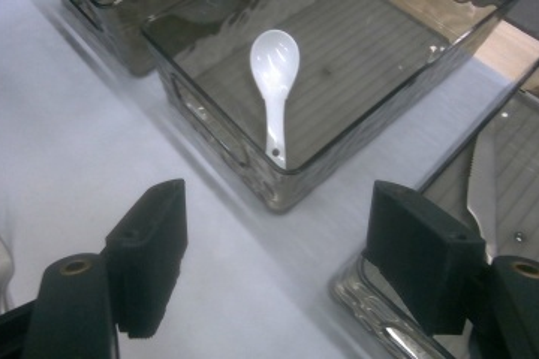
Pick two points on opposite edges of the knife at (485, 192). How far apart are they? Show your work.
Physical size ≈ 2.2 cm
Edge pixels: (467, 192), (496, 192)
Apparent size = 496 - 467 = 29 px
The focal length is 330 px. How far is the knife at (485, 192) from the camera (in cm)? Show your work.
Depth = focal length × physical size / apparent size = 330 × 2.2 / 29 = 25.0 cm
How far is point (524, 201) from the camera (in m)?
0.246
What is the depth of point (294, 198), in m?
0.223
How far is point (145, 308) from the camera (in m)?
0.070
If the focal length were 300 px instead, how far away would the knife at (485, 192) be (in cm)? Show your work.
Depth = focal length × physical size / apparent size = 300 × 2.2 / 29 = 22.8 cm
